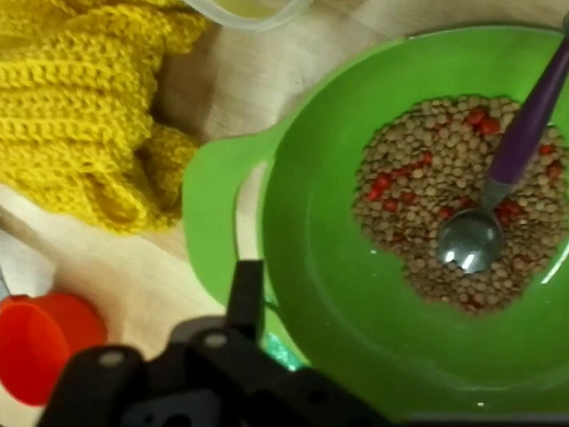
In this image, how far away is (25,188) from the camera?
317 mm

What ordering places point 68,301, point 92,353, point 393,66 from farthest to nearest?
1. point 68,301
2. point 393,66
3. point 92,353

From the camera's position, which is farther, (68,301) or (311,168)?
(68,301)

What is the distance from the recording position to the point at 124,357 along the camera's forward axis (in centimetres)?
10.8

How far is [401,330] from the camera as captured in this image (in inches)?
12.48

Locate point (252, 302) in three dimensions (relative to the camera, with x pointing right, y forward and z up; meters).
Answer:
(-0.007, 0.132, -0.020)

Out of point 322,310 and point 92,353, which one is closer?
point 92,353

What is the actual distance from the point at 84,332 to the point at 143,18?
22.3cm

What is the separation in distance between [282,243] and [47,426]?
19.4 centimetres

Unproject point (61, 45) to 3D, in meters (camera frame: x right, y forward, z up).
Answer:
(-0.103, 0.283, 0.078)

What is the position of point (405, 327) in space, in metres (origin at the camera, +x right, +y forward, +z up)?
(0.067, 0.318, -0.063)

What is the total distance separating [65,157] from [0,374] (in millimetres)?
205

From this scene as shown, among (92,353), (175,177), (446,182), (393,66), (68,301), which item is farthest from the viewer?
(68,301)

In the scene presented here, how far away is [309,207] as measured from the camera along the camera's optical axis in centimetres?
29.6

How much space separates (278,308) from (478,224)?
0.108 m

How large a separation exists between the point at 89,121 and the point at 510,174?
0.637 ft

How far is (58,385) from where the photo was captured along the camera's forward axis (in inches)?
4.03

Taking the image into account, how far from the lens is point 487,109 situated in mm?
282

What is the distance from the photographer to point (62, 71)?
0.284 m

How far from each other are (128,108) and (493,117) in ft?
0.579

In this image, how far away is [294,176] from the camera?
271 mm

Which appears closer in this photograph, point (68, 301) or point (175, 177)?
point (175, 177)

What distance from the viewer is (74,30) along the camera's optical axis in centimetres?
28.5
